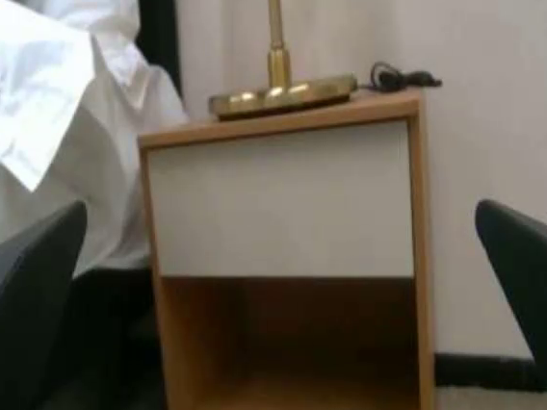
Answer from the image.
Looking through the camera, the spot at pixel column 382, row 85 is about 857 mm away.
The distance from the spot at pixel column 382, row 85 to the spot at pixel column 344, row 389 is 406 mm.
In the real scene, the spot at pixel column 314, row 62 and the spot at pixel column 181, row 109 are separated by 277 mm, point to point.
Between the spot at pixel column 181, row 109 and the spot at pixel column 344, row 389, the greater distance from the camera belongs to the spot at pixel column 181, row 109.
